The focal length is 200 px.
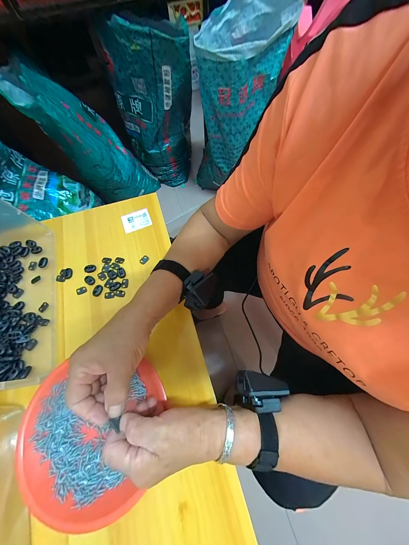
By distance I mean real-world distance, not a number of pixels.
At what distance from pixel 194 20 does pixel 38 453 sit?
117.4 cm

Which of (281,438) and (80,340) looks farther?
(80,340)

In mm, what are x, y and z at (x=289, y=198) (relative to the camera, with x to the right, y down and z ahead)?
(88, -77, 202)

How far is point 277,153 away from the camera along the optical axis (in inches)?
7.58

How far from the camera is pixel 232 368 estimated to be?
78.0 cm

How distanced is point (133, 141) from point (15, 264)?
87.2 centimetres

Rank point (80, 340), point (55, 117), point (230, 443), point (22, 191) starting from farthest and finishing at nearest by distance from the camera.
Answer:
point (22, 191)
point (55, 117)
point (80, 340)
point (230, 443)

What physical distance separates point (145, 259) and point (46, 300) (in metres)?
0.189

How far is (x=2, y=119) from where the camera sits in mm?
755

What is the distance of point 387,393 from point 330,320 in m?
0.078

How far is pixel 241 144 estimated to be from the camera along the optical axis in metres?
0.796

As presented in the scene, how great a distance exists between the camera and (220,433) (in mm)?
208

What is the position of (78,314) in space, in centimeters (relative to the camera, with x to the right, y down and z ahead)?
(-22.7, 7.6, 35.3)

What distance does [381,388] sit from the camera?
7.42 inches

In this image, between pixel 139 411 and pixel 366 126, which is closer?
pixel 366 126

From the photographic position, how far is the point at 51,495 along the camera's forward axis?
241 mm

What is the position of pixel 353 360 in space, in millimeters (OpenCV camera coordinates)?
(155, 91, 203)

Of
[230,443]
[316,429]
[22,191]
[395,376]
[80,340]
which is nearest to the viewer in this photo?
[395,376]

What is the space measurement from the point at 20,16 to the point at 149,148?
49.3 cm

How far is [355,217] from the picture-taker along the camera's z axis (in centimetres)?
17.1

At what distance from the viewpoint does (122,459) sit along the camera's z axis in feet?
0.612

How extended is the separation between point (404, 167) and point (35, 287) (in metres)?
0.524
